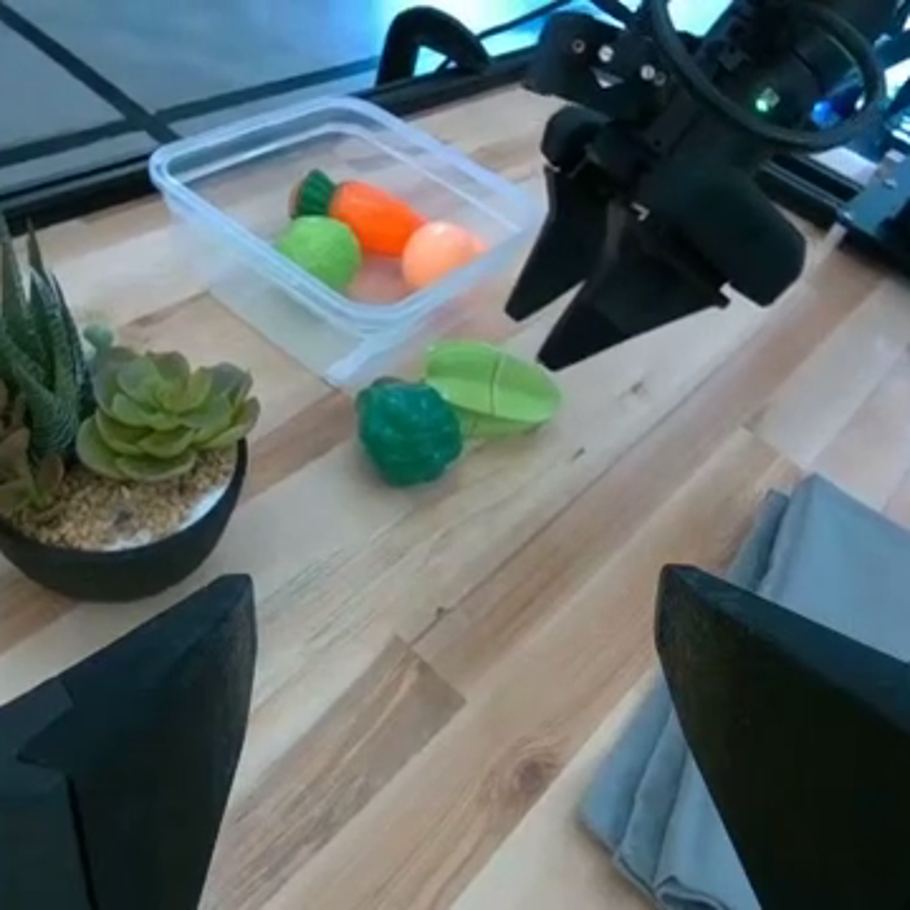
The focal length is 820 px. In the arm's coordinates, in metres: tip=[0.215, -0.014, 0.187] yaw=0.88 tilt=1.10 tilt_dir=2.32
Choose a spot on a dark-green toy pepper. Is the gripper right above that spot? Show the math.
Dark-green toy pepper: pixel (410, 438)
Spot straight below the gripper: below the image
Offset right in the image ≈ 0.046 m
Offset up in the image ≈ 0.198 m
Image right, in the arm's axes = (cos(yaw), sin(yaw)) = (cos(0.88), sin(0.88)) = (0.637, 0.771)
Image up, in the arm's axes = (-sin(yaw), cos(yaw)) = (-0.771, 0.637)
Move = offset right * image right + offset up * image up = 0.046 * (0.637, 0.771) + 0.198 * (-0.771, 0.637) = (-0.123, 0.162) m
Target = tip + move = (0.215, -0.014) + (-0.123, 0.162) = (0.092, 0.148) m
Length of the move = sqrt((-0.123)^2 + 0.162^2) = 0.203 m
Lined up (within 0.02 m)? 0.203 >= 0.02, so no
